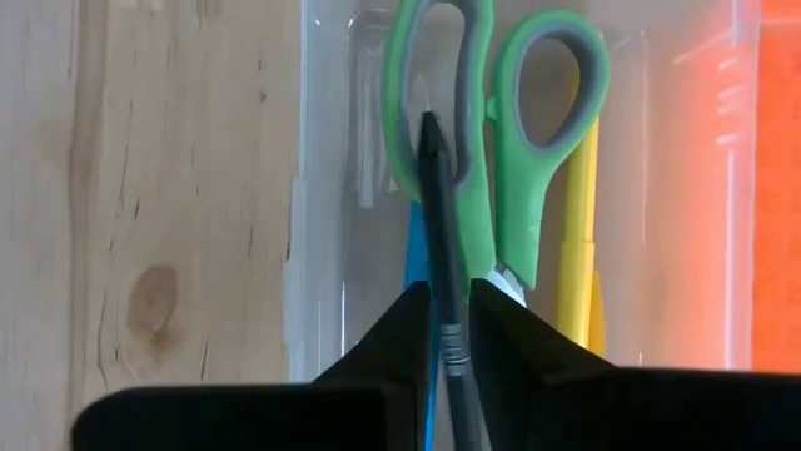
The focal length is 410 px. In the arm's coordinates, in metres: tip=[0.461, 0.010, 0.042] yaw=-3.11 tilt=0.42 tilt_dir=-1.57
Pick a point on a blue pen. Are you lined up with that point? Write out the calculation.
Blue pen: pixel (419, 251)
Going straight down, the gripper lands at: (447, 294)
Offset right in the image: about -0.007 m
Offset up in the image: about 0.011 m
Image right, in the arm's axes = (cos(yaw), sin(yaw)) = (cos(-3.11), sin(-3.11)) = (-1.000, -0.032)
Image up, in the arm's axes = (-sin(yaw), cos(yaw)) = (0.032, -1.000)
Move = offset right * image right + offset up * image up = -0.007 * (-1.000, -0.032) + 0.011 * (0.032, -1.000) = (0.007, -0.011) m
New position = tip + move = (0.461, 0.010) + (0.007, -0.011) = (0.468, -0.001) m
Distance to move = sqrt(0.007^2 + (-0.011)^2) = 0.013 m
Lined up (within 0.02 m)? 0.013 < 0.02, so yes
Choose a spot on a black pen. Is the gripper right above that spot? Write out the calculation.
Black pen: pixel (437, 214)
Going straight down, the gripper lands at: (447, 294)
Offset right in the image: about -0.002 m
Offset up in the image: about 0.021 m
Image right, in the arm's axes = (cos(yaw), sin(yaw)) = (cos(-3.11), sin(-3.11)) = (-1.000, -0.032)
Image up, in the arm's axes = (-sin(yaw), cos(yaw)) = (0.032, -1.000)
Move = offset right * image right + offset up * image up = -0.002 * (-1.000, -0.032) + 0.021 * (0.032, -1.000) = (0.003, -0.021) m
New position = tip + move = (0.461, 0.010) + (0.003, -0.021) = (0.464, -0.011) m
Distance to move = sqrt(0.003^2 + (-0.021)^2) = 0.021 m
Lined up (within 0.02 m)? 0.021 >= 0.02, so no
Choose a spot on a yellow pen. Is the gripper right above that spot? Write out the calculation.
Yellow pen: pixel (576, 251)
Going straight down, the gripper lands at: (447, 294)
Offset right in the image: about 0.047 m
Offset up in the image: about 0.012 m
Image right, in the arm's axes = (cos(yaw), sin(yaw)) = (cos(-3.11), sin(-3.11)) = (-1.000, -0.032)
Image up, in the arm's axes = (-sin(yaw), cos(yaw)) = (0.032, -1.000)
Move = offset right * image right + offset up * image up = 0.047 * (-1.000, -0.032) + 0.012 * (0.032, -1.000) = (-0.047, -0.014) m
New position = tip + move = (0.461, 0.010) + (-0.047, -0.014) = (0.414, -0.004) m
Distance to move = sqrt((-0.047)^2 + (-0.014)^2) = 0.049 m
Lined up (within 0.02 m)? 0.049 >= 0.02, so no
